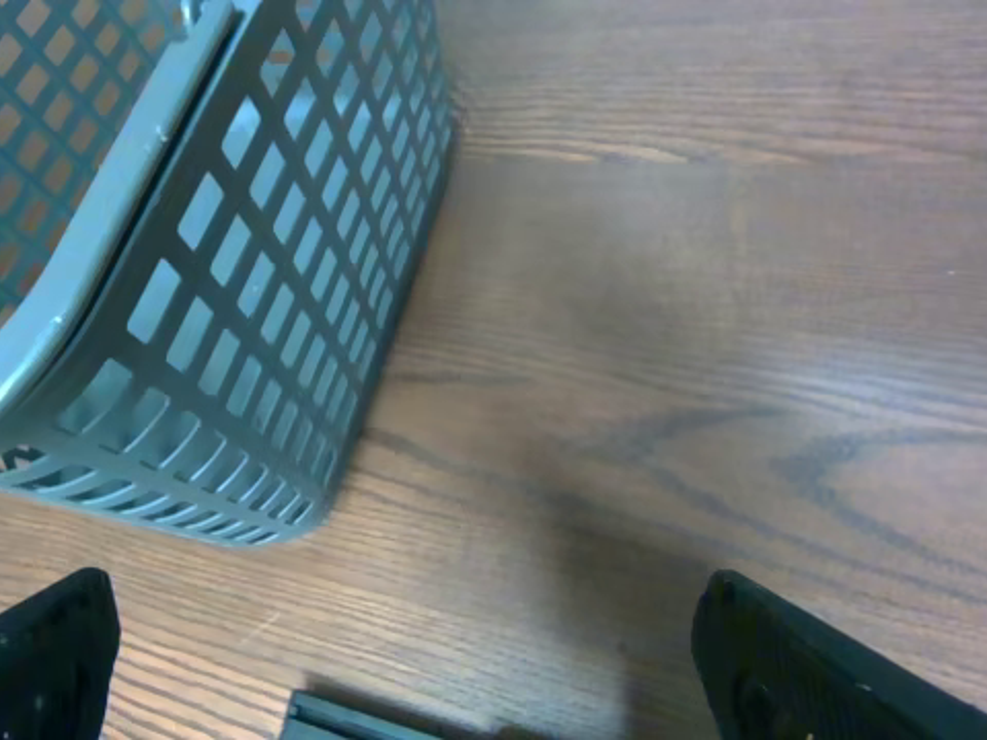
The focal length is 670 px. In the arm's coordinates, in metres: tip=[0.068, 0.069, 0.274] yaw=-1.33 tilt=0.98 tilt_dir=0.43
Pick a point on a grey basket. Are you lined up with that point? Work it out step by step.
Grey basket: at (132, 321)
Where the gripper would land if it went straight down: (550, 699)
Offset right in the picture ~ -0.095 m
Offset up in the picture ~ 0.092 m
Picture right, in the arm's axes = (cos(yaw), sin(yaw)) = (cos(-1.33), sin(-1.33)) = (0.238, -0.971)
Picture up, in the arm's axes = (-sin(yaw), cos(yaw)) = (0.971, 0.238)
Move = offset right * picture right + offset up * picture up = -0.095 * (0.238, -0.971) + 0.092 * (0.971, 0.238) = (0.067, 0.114) m
New position = tip + move = (0.068, 0.069) + (0.067, 0.114) = (0.135, 0.183) m
Length of the move = sqrt(0.067**2 + 0.114**2) = 0.132 m
Lined up (within 0.02 m)? 0.132 >= 0.02, so no
